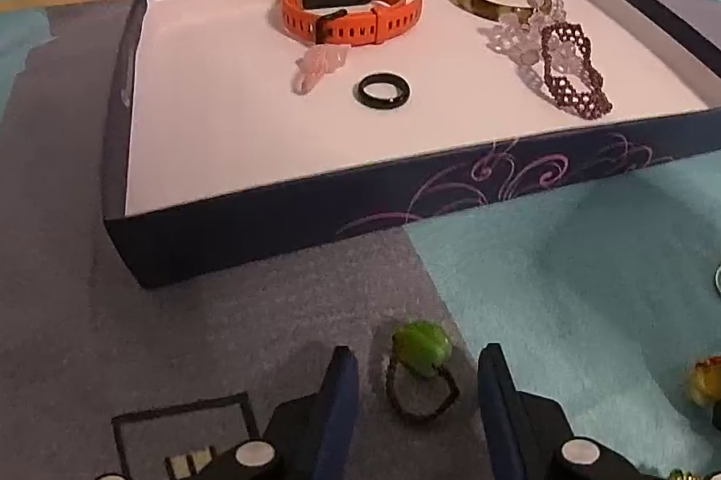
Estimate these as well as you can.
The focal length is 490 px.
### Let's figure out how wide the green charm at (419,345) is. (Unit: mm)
about 15mm

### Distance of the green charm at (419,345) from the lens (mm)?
about 125mm

